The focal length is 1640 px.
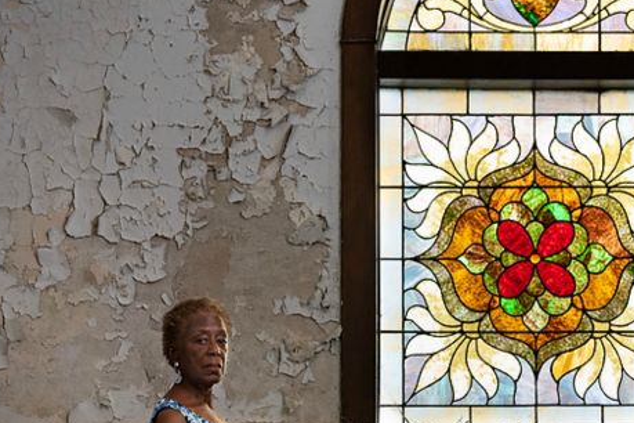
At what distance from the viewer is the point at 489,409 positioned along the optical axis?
653cm

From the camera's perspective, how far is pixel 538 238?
22.0 feet

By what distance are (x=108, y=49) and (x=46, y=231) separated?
0.77 metres

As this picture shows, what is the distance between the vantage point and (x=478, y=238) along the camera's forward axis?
6.71 meters

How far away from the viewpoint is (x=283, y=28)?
6.65 m

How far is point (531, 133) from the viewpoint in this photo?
680 cm

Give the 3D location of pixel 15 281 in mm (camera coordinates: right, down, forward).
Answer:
(-1166, 274, 6487)

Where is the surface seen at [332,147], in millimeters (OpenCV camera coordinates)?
(61, -254, 6537)

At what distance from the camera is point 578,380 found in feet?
21.5

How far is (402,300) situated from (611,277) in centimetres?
86

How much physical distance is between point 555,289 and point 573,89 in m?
0.85

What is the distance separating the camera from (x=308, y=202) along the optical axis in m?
6.51

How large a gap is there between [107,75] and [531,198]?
1.78 meters

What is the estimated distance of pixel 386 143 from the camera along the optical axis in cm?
678

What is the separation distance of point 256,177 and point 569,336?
1.42 metres

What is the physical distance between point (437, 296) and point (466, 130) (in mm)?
712

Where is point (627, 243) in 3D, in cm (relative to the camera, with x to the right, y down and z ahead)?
(128, 13, 670)

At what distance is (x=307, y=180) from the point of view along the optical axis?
6.52m
